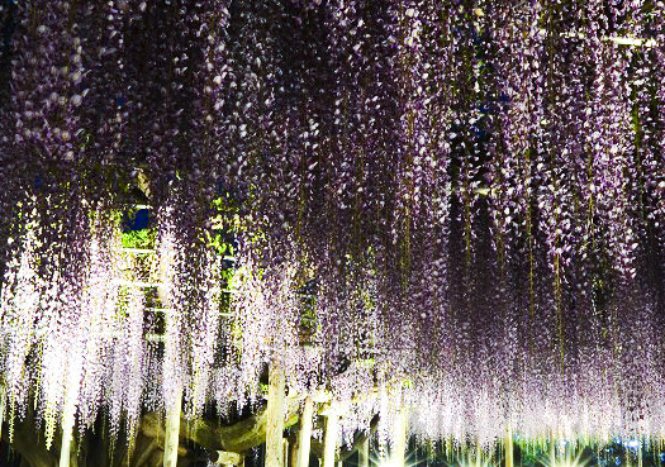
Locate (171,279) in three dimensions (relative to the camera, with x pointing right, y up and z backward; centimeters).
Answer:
(-164, -46, -822)

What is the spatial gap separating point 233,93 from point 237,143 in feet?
0.95

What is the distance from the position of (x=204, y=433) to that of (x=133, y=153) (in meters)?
11.8

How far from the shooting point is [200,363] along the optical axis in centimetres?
1216

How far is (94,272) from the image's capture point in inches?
264

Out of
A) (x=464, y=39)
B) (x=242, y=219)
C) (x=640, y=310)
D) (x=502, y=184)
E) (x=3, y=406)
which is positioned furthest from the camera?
(x=3, y=406)

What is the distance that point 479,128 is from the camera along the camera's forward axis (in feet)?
19.4

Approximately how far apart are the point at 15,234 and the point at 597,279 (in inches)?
240

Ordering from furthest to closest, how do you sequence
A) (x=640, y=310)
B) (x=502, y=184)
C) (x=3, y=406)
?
1. (x=3, y=406)
2. (x=640, y=310)
3. (x=502, y=184)

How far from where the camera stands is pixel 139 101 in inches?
151

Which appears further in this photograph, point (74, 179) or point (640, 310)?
point (640, 310)

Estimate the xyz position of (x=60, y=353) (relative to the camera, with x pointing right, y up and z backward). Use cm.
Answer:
(-283, -125, -839)

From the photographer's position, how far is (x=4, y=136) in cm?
389

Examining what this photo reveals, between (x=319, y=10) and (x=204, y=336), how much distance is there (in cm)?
817

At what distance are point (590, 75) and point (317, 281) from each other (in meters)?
3.27

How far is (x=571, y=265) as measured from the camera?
812 cm

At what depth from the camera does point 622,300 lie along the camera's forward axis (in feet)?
26.8

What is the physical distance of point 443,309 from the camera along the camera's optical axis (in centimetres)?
819

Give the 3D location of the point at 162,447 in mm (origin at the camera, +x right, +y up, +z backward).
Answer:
(-3448, -4345, -16415)

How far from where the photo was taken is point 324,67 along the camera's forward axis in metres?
3.78

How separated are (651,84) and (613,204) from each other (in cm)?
131

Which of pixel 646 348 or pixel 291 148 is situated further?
pixel 646 348

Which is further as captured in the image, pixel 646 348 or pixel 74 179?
pixel 646 348
